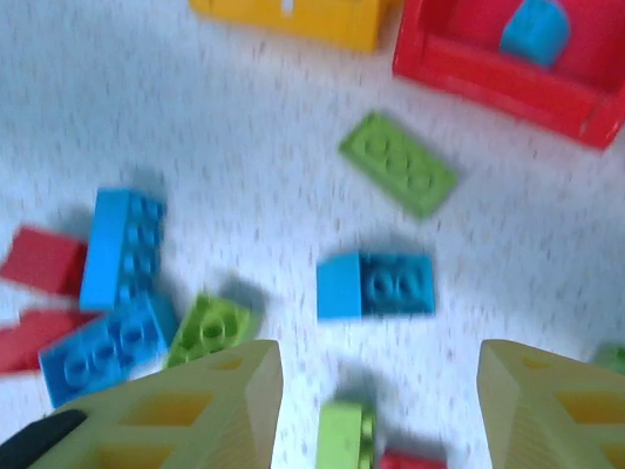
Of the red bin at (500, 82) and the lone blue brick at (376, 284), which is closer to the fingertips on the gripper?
lone blue brick
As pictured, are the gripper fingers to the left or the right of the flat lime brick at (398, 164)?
left
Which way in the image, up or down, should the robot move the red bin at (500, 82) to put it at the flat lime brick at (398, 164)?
down
